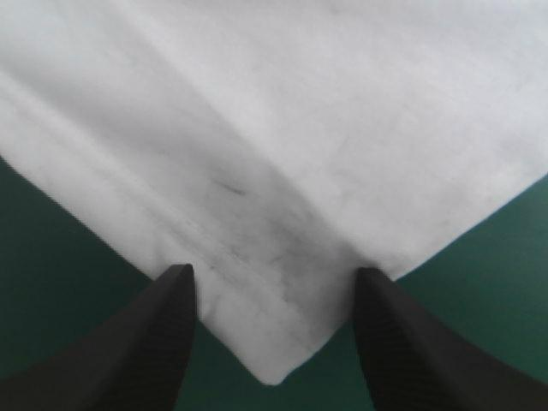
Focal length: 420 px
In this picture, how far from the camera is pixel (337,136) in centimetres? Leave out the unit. 10.5
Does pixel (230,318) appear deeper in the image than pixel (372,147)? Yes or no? yes
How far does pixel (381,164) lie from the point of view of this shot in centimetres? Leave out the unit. 10.7
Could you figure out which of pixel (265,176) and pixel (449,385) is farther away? pixel (265,176)
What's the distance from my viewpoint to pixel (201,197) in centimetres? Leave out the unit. 11.5
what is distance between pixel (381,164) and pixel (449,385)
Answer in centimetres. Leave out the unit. 5.4
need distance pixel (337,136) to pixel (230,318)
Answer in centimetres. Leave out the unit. 6.3
